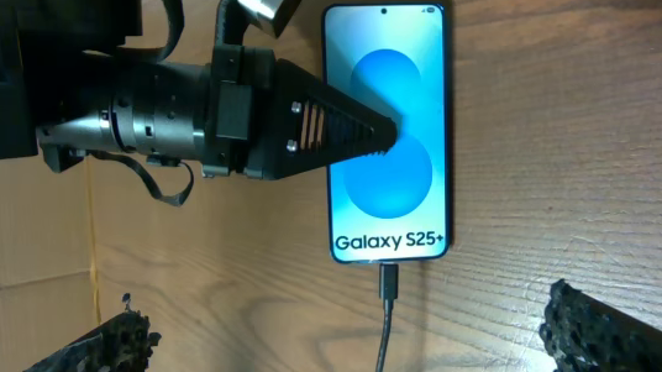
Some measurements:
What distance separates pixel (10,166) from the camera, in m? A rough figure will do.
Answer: The depth is 0.75 m.
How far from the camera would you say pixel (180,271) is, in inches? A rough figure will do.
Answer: I'd say 22 in.
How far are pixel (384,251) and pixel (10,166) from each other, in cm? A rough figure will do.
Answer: About 82 cm apart.
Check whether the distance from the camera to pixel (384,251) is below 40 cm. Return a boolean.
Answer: True
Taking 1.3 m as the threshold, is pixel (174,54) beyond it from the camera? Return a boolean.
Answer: False
